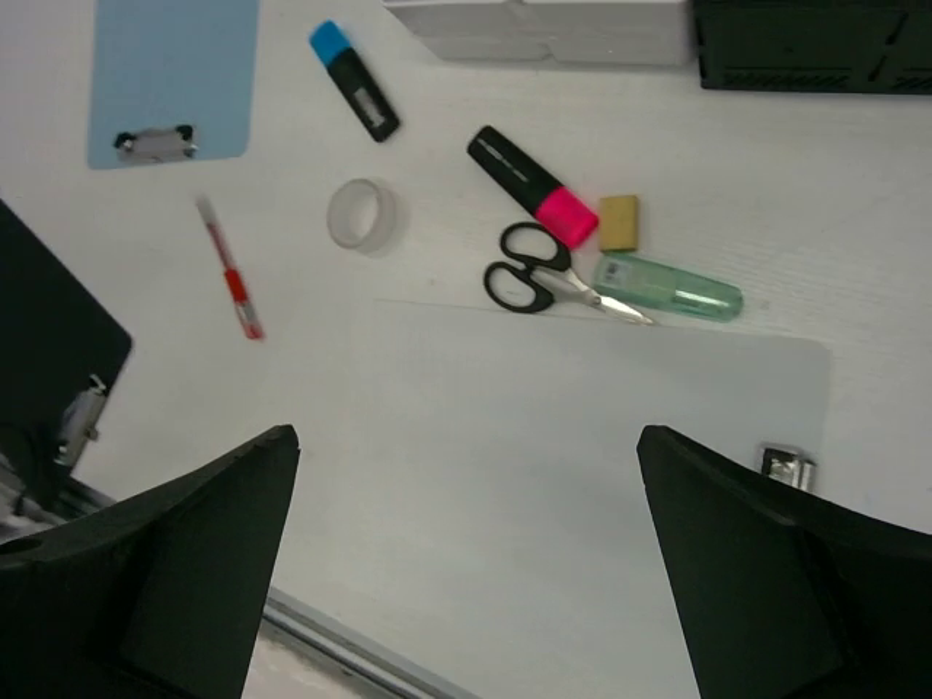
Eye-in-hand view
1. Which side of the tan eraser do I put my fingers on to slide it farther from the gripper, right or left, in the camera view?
left
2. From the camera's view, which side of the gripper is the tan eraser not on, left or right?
left
